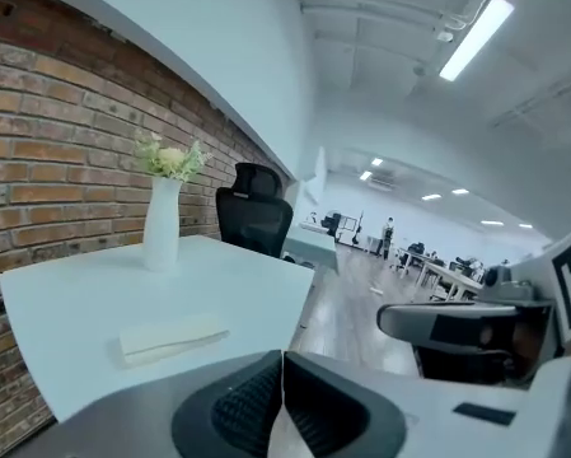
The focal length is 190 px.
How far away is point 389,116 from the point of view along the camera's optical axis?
2.673 m

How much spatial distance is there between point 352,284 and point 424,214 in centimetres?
341.7

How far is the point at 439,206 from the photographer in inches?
179.50

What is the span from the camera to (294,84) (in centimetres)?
170.3

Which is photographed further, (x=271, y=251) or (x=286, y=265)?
(x=271, y=251)

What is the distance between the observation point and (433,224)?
15.187 feet

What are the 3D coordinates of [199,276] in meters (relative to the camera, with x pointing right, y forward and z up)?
(-0.235, 0.481, -0.125)

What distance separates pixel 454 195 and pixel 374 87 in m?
3.875

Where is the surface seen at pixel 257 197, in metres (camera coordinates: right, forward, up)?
(-0.138, 0.953, 0.157)

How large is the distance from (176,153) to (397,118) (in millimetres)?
3408

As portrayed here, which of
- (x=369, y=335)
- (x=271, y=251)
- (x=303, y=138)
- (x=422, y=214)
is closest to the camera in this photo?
(x=271, y=251)

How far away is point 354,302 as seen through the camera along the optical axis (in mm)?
2406

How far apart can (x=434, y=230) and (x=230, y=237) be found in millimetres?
5662

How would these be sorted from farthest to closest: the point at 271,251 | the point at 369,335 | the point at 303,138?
the point at 303,138 > the point at 369,335 > the point at 271,251

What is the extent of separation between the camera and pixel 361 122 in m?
2.775

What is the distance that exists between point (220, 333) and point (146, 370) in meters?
0.126

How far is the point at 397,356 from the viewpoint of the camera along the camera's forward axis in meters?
1.380

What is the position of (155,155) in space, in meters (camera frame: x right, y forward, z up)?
(-0.297, 0.389, 0.177)

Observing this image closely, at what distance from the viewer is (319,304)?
2120mm

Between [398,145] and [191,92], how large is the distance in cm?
295.9

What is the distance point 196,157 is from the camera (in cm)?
43.9

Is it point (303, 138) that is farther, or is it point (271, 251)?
point (303, 138)

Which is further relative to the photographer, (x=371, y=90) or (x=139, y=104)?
(x=371, y=90)
